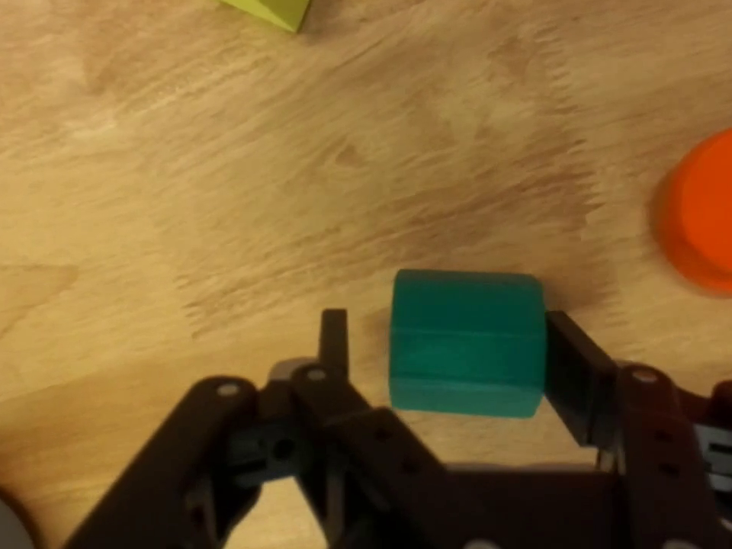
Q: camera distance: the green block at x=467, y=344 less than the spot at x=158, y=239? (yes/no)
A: Yes.
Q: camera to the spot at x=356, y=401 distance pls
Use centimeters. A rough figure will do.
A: Approx. 11 centimeters.
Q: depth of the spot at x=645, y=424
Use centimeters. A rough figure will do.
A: Approx. 10 centimeters.
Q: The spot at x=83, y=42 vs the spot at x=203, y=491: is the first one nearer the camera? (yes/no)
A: No.
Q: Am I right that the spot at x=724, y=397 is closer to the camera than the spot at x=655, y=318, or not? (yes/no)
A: Yes.
